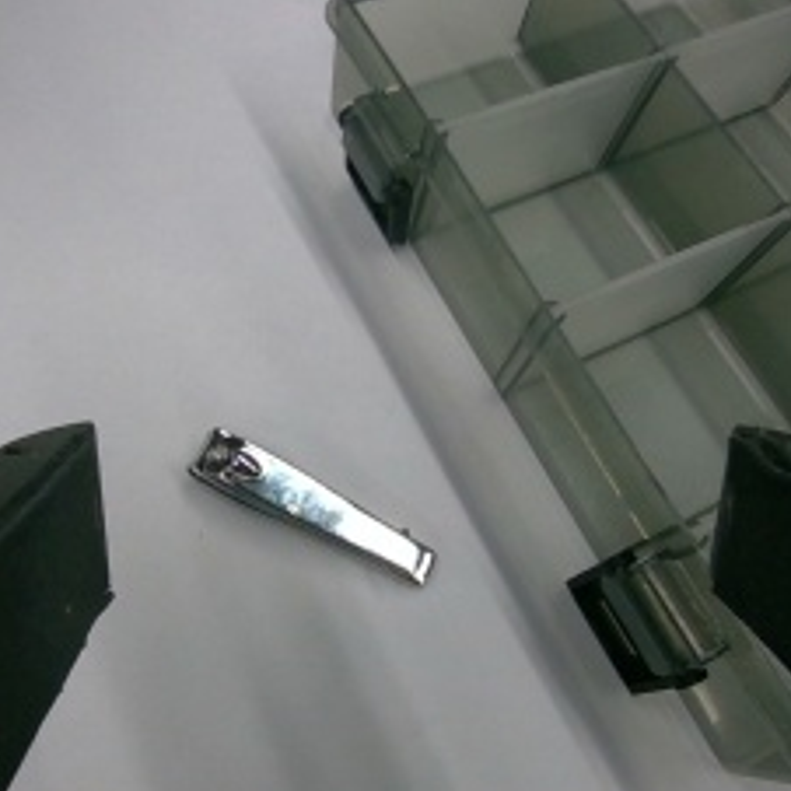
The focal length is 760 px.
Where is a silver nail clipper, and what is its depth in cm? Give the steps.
Position in the image: (309, 505)
Endpoints: (205, 450), (428, 574)
Size in the image = √((428 - 205)² + (574 - 450)²) = 255 px
Physical size ≈ 5.6 cm
Depth = focal length · physical size / size in the image = 760 · 5.6 / 255 = 16.7 cm
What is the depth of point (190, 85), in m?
0.216
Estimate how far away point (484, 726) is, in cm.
15.9
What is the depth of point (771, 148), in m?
0.223
